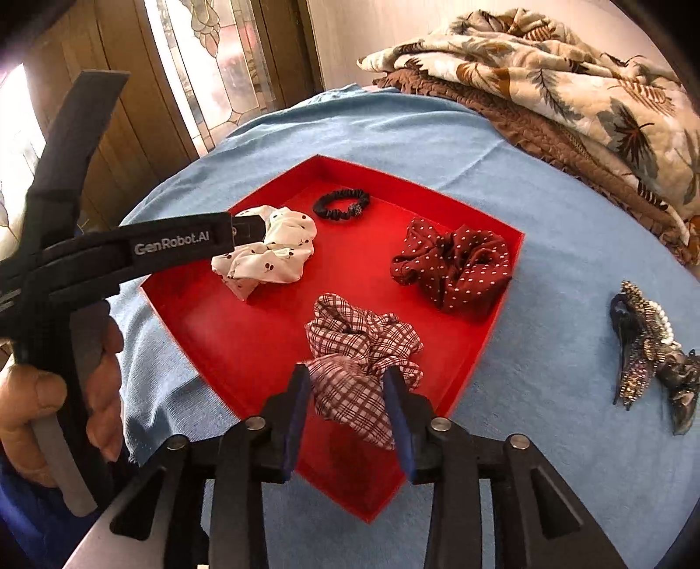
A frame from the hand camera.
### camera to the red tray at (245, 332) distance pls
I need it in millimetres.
~188 millimetres.

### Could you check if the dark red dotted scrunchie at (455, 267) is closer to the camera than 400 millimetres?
Yes.

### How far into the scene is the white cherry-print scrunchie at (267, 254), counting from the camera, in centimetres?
~17.8 centimetres.

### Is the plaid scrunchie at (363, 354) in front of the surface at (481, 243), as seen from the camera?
Yes.

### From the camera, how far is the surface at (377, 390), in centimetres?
~11.6 centimetres.

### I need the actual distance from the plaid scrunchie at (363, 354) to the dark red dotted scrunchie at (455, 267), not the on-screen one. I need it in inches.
~3.9 inches.

